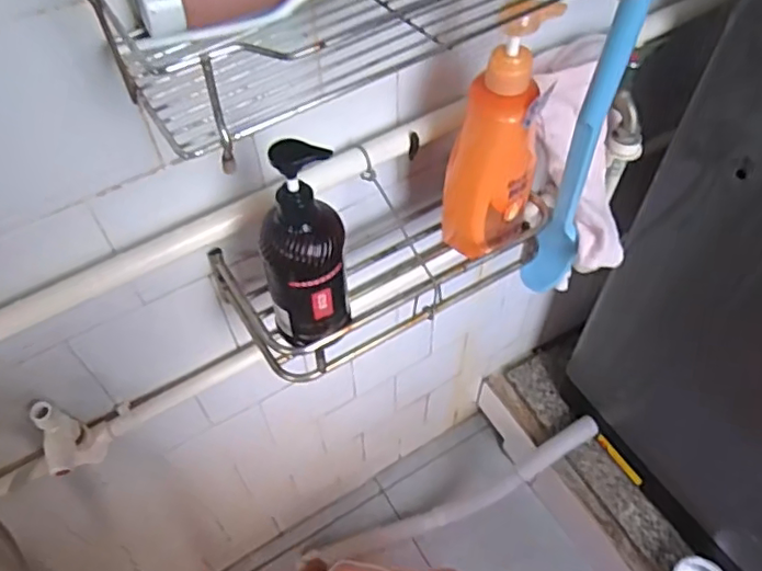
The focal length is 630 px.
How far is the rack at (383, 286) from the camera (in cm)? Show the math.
Edge pixels: (278, 376), (527, 243)
Real span ≈ 29.1 cm
Apparent span = √((527 − 278)² + (376 − 243)²) = 282 px
Distance = focal length × real span / apparent span = 630 × 29.1 / 282 = 65.0 cm
